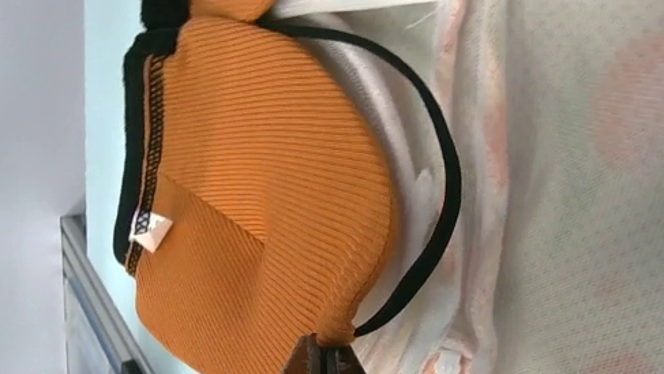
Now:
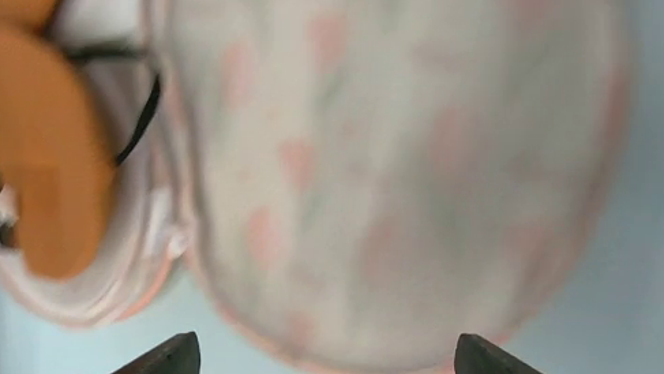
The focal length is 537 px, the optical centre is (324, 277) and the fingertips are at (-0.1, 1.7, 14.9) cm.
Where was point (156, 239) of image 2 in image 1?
[418, 352]
